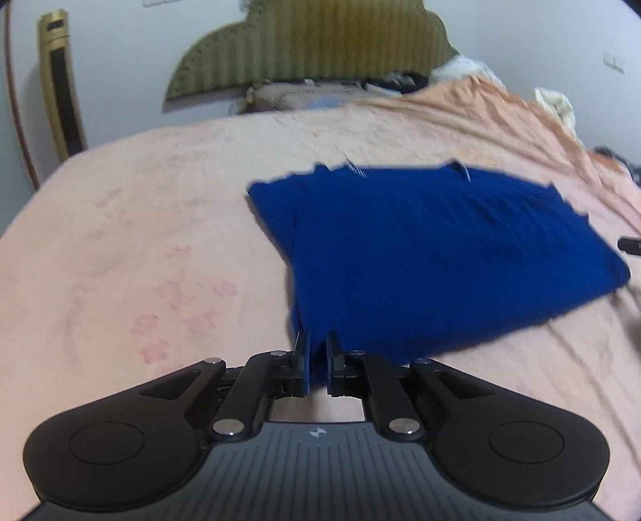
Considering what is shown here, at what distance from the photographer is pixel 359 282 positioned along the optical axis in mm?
217

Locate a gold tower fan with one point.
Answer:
[62, 84]

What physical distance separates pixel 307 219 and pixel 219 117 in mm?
1279

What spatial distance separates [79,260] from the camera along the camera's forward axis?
23.6 centimetres

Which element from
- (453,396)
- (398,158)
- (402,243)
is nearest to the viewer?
(453,396)

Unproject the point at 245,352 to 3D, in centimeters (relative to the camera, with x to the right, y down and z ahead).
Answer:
(-4.6, 5.4, 18.2)

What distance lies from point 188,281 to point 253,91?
48.80 inches

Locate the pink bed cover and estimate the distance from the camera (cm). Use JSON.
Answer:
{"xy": [120, 241], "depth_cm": 26.1}

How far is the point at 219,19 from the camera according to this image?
943 millimetres

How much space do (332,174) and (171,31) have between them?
4.044 ft

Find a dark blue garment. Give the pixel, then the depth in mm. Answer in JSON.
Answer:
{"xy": [441, 249], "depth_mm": 254}

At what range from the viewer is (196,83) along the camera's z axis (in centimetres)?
107.5

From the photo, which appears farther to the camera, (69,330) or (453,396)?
(69,330)

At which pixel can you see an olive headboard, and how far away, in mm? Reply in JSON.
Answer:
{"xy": [313, 44], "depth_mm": 1206}

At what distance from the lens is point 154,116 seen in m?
1.082

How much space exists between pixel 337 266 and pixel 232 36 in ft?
4.450

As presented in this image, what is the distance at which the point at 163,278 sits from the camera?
22.6 cm

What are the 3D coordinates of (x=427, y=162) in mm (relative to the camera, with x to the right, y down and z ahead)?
(172, -165, 433)

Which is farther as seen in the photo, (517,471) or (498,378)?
(498,378)

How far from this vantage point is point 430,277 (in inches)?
8.87

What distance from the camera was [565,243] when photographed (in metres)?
0.269
